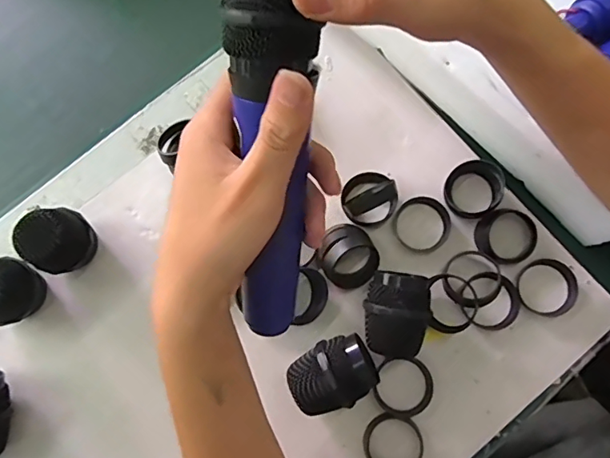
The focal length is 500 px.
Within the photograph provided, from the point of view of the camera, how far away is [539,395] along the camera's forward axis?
38.2 cm

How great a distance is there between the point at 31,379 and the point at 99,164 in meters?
0.177

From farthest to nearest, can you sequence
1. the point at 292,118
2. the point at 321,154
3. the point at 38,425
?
1. the point at 38,425
2. the point at 321,154
3. the point at 292,118

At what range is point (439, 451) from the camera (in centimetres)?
37.3

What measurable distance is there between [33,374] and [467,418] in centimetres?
33.4

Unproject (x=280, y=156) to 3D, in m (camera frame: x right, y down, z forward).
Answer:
(-0.011, -0.032, 0.220)

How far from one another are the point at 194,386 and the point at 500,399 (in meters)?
0.249

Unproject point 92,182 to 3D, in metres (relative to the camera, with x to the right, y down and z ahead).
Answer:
(-0.176, -0.038, 0.416)

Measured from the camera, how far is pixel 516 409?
14.94 inches

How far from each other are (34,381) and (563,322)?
1.349 ft

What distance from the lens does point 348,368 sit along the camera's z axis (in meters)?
0.340

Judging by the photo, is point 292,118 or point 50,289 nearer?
point 292,118

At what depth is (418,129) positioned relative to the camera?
1.380 ft

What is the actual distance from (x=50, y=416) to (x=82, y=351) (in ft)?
0.173

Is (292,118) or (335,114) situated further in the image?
(335,114)

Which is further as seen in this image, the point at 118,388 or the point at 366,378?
the point at 118,388

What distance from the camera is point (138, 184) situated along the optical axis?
1.367 ft

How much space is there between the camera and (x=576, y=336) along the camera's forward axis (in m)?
0.387

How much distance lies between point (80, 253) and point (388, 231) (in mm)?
236

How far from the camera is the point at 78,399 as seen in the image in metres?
0.384

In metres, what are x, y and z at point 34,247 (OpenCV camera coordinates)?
(-0.191, 0.013, 0.352)

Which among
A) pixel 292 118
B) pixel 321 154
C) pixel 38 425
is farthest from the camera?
pixel 38 425

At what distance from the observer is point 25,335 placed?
391 mm
